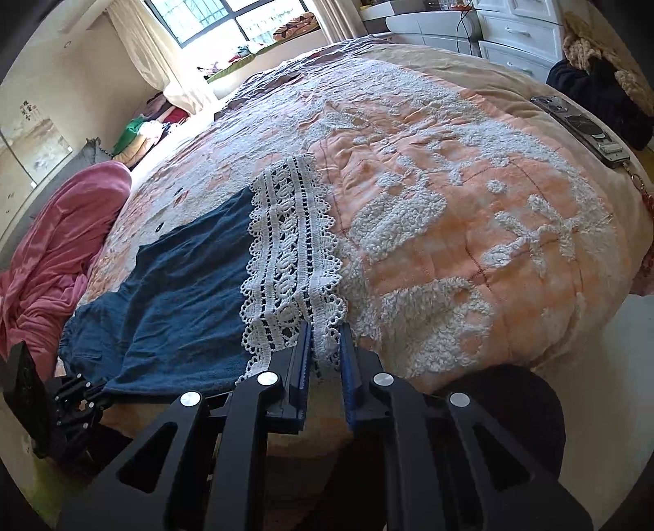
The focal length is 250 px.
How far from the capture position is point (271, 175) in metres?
0.219

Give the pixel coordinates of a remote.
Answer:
(581, 127)

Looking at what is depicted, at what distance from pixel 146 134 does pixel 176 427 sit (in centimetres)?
248.7

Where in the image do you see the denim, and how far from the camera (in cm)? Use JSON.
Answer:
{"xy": [180, 294], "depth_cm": 20.9}

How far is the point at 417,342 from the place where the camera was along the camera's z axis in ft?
0.418

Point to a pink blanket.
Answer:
[53, 245]

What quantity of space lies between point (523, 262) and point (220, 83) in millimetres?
3146

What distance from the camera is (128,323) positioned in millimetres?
225

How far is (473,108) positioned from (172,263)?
0.389 m

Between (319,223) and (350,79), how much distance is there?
0.453 meters

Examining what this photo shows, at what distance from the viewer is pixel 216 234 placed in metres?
0.218

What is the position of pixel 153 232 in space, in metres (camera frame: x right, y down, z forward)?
(-0.327, -0.069, 0.394)

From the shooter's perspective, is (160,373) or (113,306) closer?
(160,373)

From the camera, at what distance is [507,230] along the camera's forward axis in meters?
0.128

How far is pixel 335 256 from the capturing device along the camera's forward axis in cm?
15.7

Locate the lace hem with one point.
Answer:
(292, 249)

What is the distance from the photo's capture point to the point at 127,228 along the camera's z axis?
0.560 metres

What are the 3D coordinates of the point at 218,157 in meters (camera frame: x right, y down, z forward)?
(-0.219, -0.227, 0.446)

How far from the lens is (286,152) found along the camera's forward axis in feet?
1.049

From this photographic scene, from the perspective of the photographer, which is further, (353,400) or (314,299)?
(314,299)

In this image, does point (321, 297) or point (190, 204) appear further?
point (190, 204)
